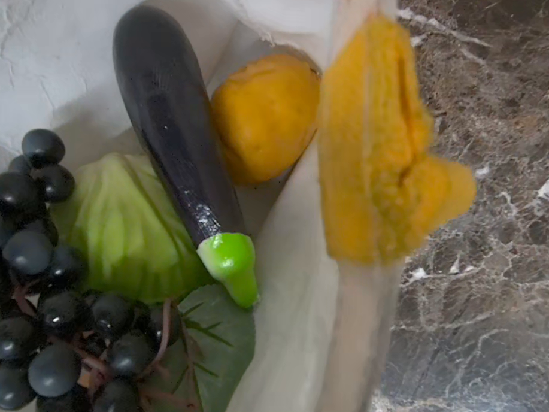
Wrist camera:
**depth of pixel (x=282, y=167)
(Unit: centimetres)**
around 25.1 cm

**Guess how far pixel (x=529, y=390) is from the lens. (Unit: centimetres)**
around 23.0 cm

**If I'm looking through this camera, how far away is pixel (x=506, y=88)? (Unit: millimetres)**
around 252 mm

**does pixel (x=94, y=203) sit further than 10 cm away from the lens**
yes

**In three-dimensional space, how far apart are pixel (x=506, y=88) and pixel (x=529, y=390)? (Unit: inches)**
around 7.0 in

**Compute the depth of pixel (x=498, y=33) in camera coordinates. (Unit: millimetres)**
around 257 mm

